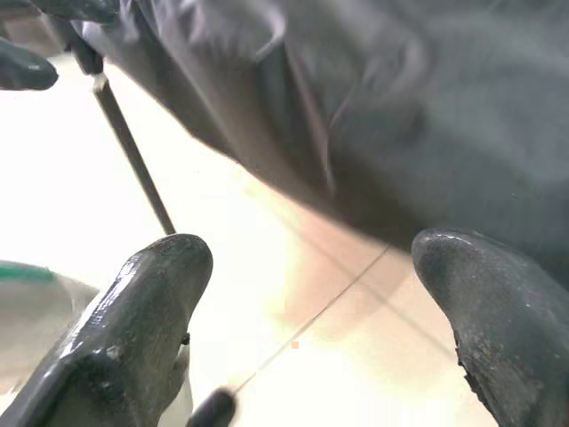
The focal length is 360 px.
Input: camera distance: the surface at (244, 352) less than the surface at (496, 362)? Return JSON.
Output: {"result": false}
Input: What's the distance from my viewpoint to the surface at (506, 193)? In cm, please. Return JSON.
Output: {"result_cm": 10.6}
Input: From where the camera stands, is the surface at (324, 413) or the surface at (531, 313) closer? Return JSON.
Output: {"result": "surface at (531, 313)"}
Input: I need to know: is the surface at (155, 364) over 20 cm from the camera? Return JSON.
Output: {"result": false}
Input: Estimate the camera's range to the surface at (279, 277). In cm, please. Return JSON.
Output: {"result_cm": 88.7}
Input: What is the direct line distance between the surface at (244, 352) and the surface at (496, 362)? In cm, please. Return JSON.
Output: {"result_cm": 74.0}
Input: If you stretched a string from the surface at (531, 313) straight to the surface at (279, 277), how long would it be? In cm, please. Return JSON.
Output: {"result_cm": 84.0}
